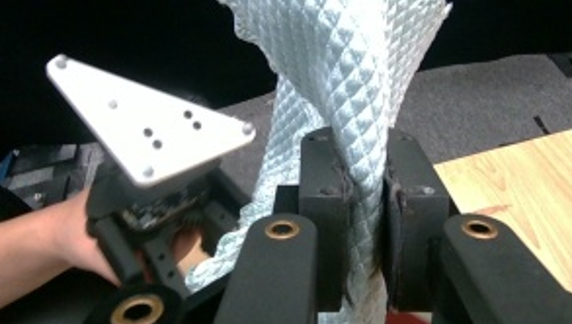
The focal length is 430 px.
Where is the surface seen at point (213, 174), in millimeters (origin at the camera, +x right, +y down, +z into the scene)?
(-42, 7, 257)

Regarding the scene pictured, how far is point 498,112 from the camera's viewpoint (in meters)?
1.279

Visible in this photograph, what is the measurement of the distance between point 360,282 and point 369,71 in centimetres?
4.6

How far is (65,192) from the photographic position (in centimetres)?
147.5

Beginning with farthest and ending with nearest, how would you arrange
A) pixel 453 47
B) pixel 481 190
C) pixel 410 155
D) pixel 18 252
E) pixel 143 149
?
pixel 453 47, pixel 481 190, pixel 18 252, pixel 143 149, pixel 410 155

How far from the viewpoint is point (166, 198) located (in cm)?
24.0

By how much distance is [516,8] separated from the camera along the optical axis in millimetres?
1085

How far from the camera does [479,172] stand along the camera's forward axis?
0.466 metres

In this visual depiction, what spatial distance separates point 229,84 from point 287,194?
47.56 inches

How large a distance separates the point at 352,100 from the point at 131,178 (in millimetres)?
142

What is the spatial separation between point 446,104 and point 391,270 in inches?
53.77

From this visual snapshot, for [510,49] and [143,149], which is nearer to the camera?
[143,149]

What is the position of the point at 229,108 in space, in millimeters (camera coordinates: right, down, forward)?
(-172, -168, 1332)

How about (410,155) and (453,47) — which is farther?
(453,47)

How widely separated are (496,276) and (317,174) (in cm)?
3.6

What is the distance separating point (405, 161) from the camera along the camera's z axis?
8.6 centimetres

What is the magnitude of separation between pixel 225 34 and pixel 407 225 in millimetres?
1120

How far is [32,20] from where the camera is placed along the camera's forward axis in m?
1.038

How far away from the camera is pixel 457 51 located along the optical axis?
119.5 centimetres

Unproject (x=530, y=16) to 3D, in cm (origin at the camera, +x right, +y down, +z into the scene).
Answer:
(68.0, -40.5, 110.6)

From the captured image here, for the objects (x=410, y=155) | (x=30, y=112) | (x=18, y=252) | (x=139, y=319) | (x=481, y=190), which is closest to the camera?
(x=139, y=319)

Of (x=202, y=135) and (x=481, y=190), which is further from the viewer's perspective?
(x=481, y=190)

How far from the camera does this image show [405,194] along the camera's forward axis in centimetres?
7.5
